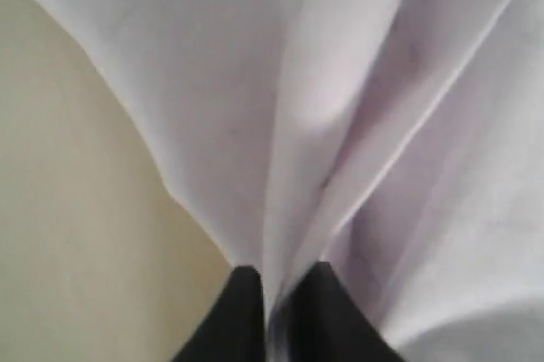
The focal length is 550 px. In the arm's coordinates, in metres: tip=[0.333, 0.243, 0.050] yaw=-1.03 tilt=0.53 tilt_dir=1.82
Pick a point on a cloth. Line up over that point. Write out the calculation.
Cloth: pixel (339, 84)
Where the gripper would land: (332, 255)
Offset right in the picture ≈ -0.003 m
Offset up in the picture ≈ 0.046 m
Picture right, in the arm's axes = (cos(yaw), sin(yaw)) = (cos(-1.03), sin(-1.03)) = (0.515, -0.857)
Picture up, in the arm's axes = (-sin(yaw), cos(yaw)) = (0.857, 0.515)
Move = offset right × picture right + offset up × picture up = -0.003 × (0.515, -0.857) + 0.046 × (0.857, 0.515) = (0.038, 0.026) m
New position = tip + move = (0.333, 0.243) + (0.038, 0.026) = (0.371, 0.269) m
Distance to move = √(0.038² + 0.026²) = 0.046 m
Lined up to begin with (within 0.02 m)? 0.046 ≥ 0.02, so no
